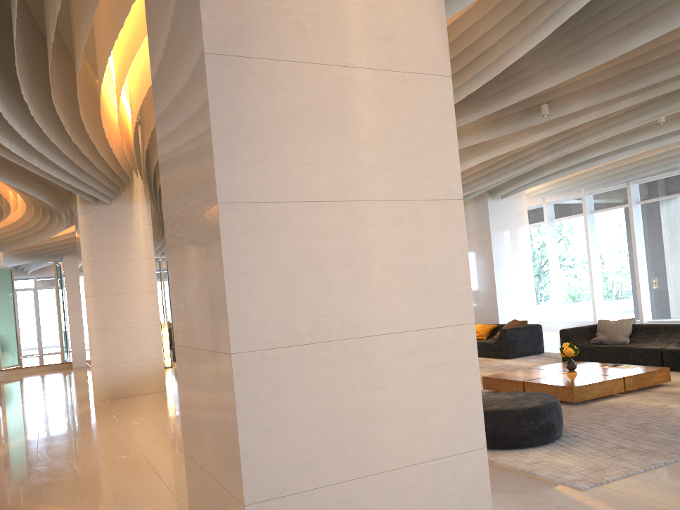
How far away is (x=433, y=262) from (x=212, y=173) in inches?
44.2

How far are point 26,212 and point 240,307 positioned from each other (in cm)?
1387

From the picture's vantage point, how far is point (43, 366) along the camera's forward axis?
19710mm

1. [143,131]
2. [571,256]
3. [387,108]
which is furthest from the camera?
[571,256]

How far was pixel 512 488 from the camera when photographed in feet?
13.9

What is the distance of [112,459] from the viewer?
6388 mm

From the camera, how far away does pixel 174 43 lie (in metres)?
3.17

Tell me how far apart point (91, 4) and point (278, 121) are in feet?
10.9

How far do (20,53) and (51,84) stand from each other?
41 centimetres

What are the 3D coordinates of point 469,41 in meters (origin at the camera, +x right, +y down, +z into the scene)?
(1.25, -2.05, 6.07)

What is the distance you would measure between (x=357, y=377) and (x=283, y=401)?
1.20 feet

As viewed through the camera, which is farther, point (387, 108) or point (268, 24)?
point (387, 108)

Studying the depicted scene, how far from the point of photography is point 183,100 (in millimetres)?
3048

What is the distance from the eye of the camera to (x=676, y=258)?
1359cm

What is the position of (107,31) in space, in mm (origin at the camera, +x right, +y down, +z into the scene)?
(-2208, -2119, 6126)

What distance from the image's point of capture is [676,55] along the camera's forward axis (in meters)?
6.54

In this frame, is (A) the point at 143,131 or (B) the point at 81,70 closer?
(B) the point at 81,70

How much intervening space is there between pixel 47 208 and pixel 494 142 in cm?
862

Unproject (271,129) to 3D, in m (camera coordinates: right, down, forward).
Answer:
(-0.29, -0.54, 2.74)

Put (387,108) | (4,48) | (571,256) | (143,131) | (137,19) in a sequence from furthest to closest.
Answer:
1. (571,256)
2. (143,131)
3. (4,48)
4. (137,19)
5. (387,108)

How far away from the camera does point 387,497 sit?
9.17ft

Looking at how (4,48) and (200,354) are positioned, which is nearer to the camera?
(200,354)

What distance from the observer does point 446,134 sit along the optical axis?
313 centimetres
